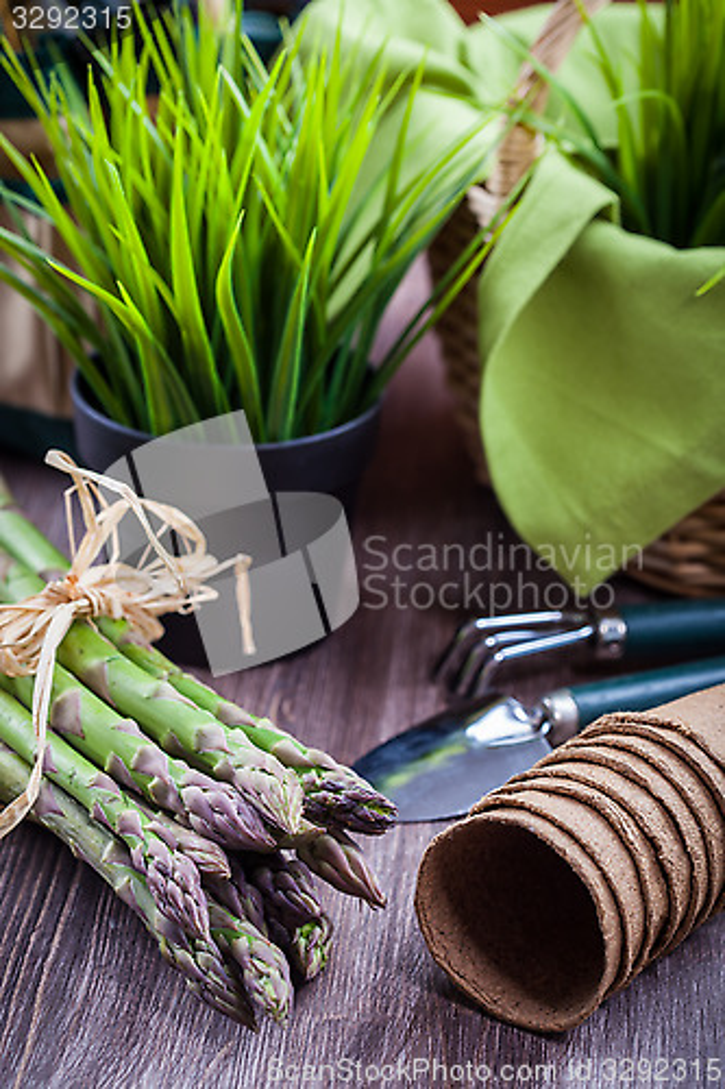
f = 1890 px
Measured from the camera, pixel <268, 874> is 24.9 inches away.
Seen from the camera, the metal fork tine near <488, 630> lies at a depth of 30.5 inches.
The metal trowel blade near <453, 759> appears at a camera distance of 27.7 inches.
